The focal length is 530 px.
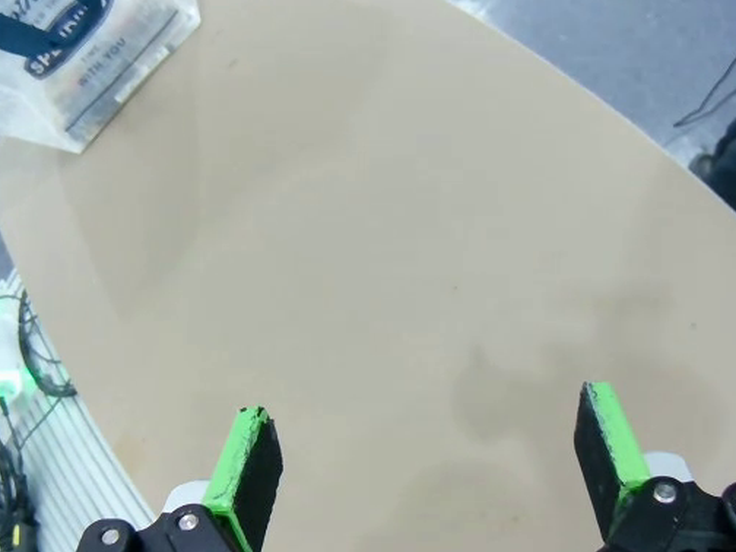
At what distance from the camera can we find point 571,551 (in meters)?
0.368

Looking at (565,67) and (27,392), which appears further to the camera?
(565,67)

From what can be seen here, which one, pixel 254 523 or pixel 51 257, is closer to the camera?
pixel 254 523

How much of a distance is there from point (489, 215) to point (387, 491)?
0.821 feet

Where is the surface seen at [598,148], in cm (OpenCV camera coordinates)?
(19.6, -11.0, 41.4)

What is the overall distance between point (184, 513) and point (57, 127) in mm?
630

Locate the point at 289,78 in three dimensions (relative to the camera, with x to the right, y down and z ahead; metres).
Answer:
(-0.082, -0.208, 0.525)

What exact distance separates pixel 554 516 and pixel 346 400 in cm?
20.2

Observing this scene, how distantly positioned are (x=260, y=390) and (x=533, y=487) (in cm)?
25.8

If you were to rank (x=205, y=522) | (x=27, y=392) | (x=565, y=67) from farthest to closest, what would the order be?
(x=565, y=67) > (x=27, y=392) > (x=205, y=522)

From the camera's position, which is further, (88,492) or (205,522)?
(88,492)

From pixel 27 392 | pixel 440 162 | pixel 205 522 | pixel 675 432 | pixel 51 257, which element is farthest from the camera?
pixel 27 392

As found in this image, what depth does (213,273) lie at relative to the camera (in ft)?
1.687

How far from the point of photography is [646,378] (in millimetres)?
374

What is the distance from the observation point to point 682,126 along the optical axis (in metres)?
1.061

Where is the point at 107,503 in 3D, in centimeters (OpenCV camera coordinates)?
(-39.4, 34.0, 67.8)

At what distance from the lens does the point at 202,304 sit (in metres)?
0.514

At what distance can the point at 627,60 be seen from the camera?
1126 millimetres

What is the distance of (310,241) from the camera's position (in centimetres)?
48.5

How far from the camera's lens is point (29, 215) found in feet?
2.099

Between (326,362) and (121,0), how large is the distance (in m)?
0.454

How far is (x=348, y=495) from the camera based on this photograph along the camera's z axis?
0.436 meters

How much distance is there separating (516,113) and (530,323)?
0.608ft
